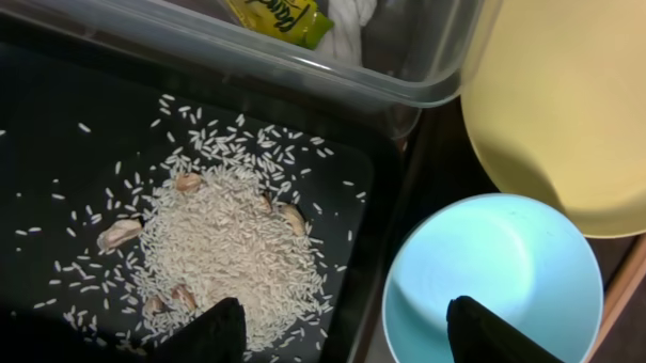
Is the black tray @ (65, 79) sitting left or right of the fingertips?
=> left
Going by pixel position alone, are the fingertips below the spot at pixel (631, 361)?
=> no
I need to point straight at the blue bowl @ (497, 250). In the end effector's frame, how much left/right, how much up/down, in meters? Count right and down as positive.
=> (0.102, 0.063)
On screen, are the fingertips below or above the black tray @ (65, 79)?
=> below
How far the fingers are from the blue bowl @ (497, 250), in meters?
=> 0.169
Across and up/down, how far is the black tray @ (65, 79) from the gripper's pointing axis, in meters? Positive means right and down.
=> (-0.168, -0.043)
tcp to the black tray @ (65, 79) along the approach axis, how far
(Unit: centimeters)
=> 14.5
